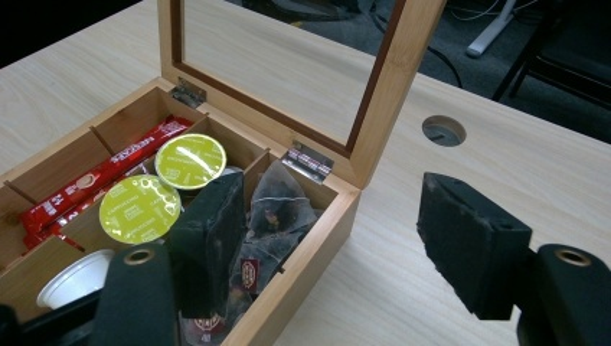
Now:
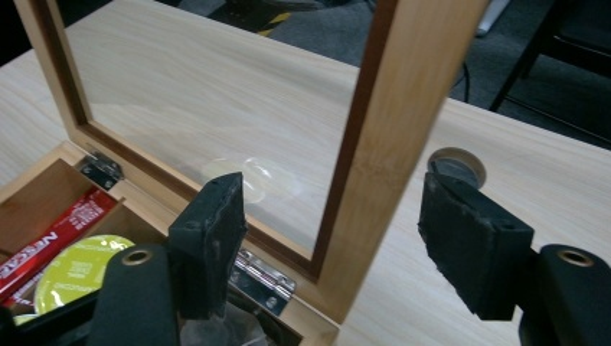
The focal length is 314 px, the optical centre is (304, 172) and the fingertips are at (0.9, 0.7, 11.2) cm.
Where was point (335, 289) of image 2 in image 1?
[361, 159]
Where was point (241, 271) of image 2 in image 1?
[294, 160]
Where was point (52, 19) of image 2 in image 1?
out of view
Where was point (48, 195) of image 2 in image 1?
[144, 113]
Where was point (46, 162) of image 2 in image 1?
[147, 88]
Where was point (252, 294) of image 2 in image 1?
[303, 171]
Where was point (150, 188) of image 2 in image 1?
[228, 107]
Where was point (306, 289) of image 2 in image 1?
[341, 164]
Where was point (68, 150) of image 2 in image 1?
[162, 82]
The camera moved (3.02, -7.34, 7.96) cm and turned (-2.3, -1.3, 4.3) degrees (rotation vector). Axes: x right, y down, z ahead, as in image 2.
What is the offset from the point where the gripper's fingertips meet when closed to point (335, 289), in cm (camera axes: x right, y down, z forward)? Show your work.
Same point in image 1: (361, 159)
Lens distortion: small
Without the rotation = (361, 159) rotated by (2.3, 1.3, -4.3) degrees = (367, 142)
Shift in y = 142 − 289 = -147 px
Pixels from centre = 142 − 172 = -30 px
Depth = (focal length × move down − pixels from centre × move ahead) / shift = (314 × (-7.34) − (-30) × 7.96) / (-147) = (-2304.76 − (-238.8)) / (-147) = -2065.96 / (-147) = 14.1 cm
Right of the camera = (x − centre x) × depth / focal length = (335 − 304) × 14.1 / 314 = 1.4 cm
Down from the camera = (y − centre y) × depth / focal length = (289 − 172) × 14.1 / 314 = 5.3 cm
Offset = (right, down, depth) − fingertips = (1.4, 5.3, 14.1) − (0.9, 0.7, 11.2) = (0.5, 4.6, 2.9) cm
Between the fingers? no
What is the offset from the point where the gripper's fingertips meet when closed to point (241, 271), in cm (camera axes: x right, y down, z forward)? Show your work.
Same point in image 1: (294, 160)
Lens distortion: small
Without the rotation = (294, 160) rotated by (2.3, 1.3, -4.3) degrees = (300, 148)
Shift in y = 148 − 271 = -123 px
Pixels from centre = 148 − 172 = -24 px
Depth = (focal length × move down − pixels from centre × move ahead) / shift = (314 × (-7.34) − (-24) × 7.96) / (-123) = (-2304.76 − (-191.04)) / (-123) = -2113.72 / (-123) = 17.2 cm
Right of the camera = (x − centre x) × depth / focal length = (241 − 304) × 17.2 / 314 = -3.5 cm
Down from the camera = (y − centre y) × depth / focal length = (271 − 172) × 17.2 / 314 = 5.4 cm
Offset = (right, down, depth) − fingertips = (-3.5, 5.4, 17.2) − (0.9, 0.7, 11.2) = (-4.4, 4.7, 6.0) cm
Between the fingers? no
